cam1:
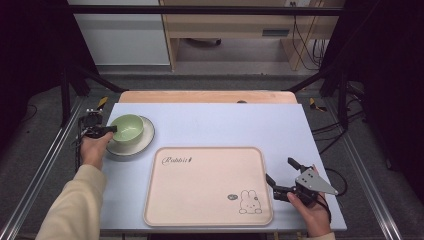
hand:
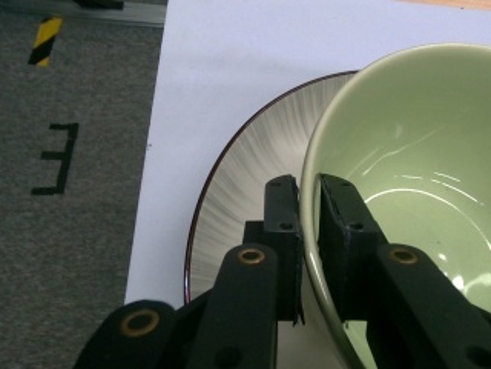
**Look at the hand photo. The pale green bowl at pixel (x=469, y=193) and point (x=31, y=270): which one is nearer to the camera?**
the pale green bowl at pixel (x=469, y=193)

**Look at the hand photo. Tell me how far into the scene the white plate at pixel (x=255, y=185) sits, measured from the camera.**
14.0 cm

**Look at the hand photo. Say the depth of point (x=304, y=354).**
10.3 cm

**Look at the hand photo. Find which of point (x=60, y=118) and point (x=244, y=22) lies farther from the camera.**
point (x=60, y=118)

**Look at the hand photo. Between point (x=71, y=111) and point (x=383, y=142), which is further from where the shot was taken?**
point (x=71, y=111)

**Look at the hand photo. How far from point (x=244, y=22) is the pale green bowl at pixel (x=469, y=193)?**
15.5 cm

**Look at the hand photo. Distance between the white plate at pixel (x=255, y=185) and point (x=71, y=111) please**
95.3 cm

